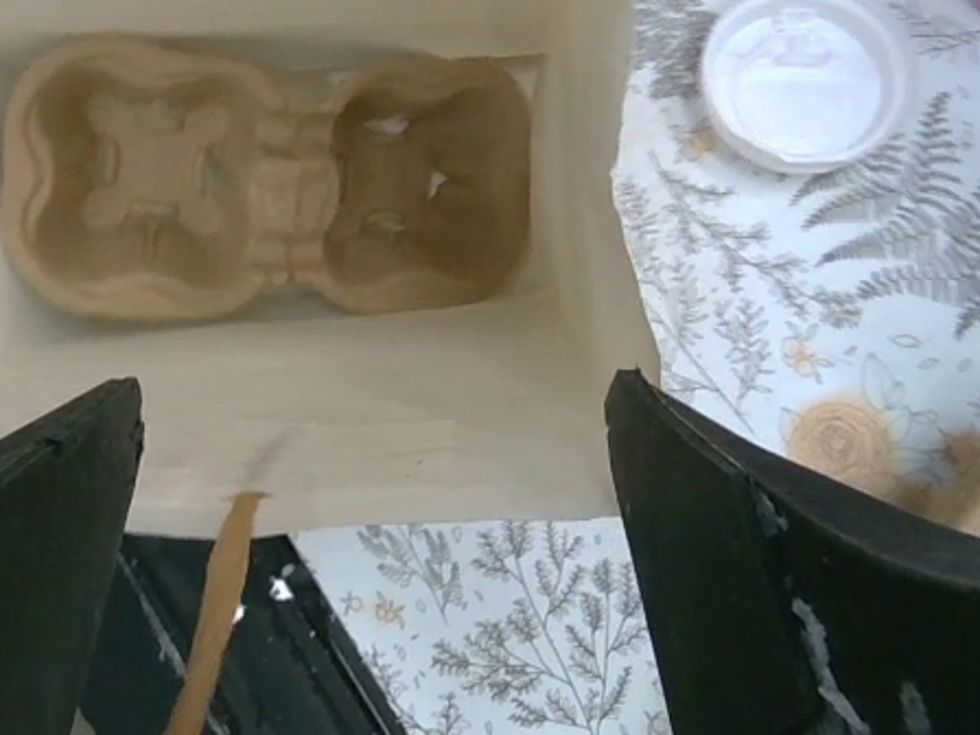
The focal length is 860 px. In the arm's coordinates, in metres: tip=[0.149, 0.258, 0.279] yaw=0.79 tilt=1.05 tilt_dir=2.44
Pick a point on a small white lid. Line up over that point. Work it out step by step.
Small white lid: pixel (806, 66)
Where the gripper would land: (454, 427)
Error right in the image ≈ 0.167 m
Error up in the image ≈ 0.164 m
Image right, in the arm's axes = (cos(yaw), sin(yaw)) = (cos(0.79), sin(0.79)) = (0.704, 0.710)
Image up, in the arm's axes = (-sin(yaw), cos(yaw)) = (-0.710, 0.704)
Move = error right × image right + error up × image up = 0.167 × (0.704, 0.710) + 0.164 × (-0.710, 0.704) = (0.001, 0.234) m
Goal = tip + move = (0.149, 0.258) + (0.001, 0.234) = (0.150, 0.492) m
Length of the move = √(0.001² + 0.234²) = 0.234 m
Lined up already (within 0.02 m)? 0.234 ≥ 0.02, so no
